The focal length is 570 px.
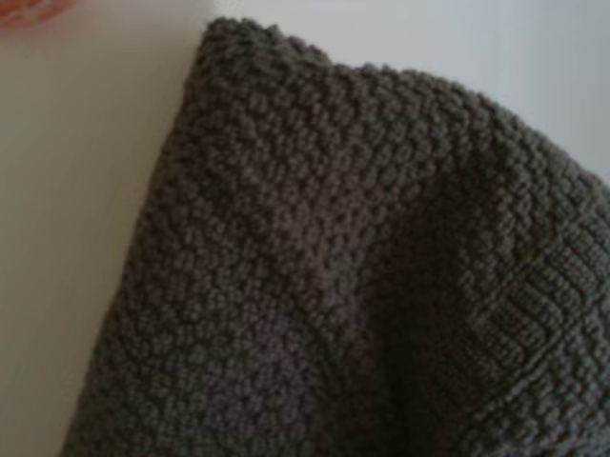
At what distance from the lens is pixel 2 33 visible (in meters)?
0.149

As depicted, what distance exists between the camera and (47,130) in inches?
6.10

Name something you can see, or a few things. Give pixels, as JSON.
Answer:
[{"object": "cloth", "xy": [334, 275]}]
